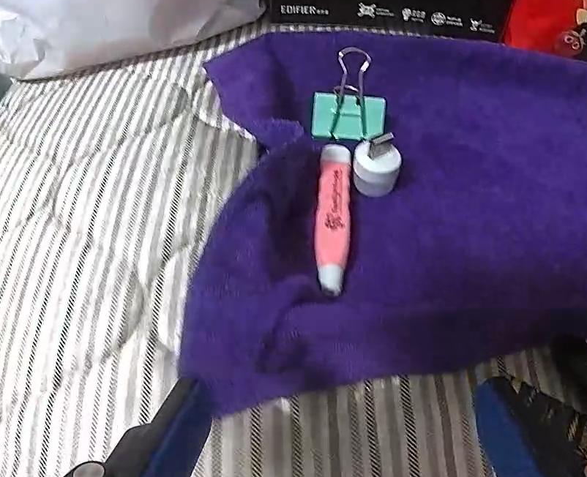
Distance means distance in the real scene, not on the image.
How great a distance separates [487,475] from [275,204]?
0.481 feet

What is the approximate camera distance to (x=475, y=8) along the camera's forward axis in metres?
0.331

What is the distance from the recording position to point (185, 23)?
11.87 inches

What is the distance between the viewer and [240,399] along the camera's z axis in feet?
0.545

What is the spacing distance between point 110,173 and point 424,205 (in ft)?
0.598

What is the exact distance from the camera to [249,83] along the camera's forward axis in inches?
9.63

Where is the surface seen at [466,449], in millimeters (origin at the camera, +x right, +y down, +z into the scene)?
(70, 87, 160)

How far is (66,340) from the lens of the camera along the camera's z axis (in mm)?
190

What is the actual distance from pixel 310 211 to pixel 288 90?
0.089 metres

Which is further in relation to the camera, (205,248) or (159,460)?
(205,248)

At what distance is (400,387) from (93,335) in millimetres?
141

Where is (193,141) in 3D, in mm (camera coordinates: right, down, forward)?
(-62, -60, 268)

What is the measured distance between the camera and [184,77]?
312 millimetres

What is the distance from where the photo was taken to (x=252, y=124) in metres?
0.214

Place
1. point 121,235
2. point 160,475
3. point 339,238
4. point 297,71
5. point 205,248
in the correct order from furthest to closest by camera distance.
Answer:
point 297,71 → point 121,235 → point 339,238 → point 205,248 → point 160,475

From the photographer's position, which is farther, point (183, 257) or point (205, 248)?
point (183, 257)

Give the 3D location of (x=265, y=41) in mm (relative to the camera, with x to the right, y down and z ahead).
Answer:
(-21, -127, 271)

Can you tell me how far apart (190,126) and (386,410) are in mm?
204

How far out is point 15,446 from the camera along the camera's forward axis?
0.159 meters

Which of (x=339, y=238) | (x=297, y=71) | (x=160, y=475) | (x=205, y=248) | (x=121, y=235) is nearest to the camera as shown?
(x=160, y=475)

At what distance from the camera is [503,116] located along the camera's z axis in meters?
0.281

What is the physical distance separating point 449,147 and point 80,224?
22.0 cm

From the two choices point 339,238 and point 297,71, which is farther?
point 297,71
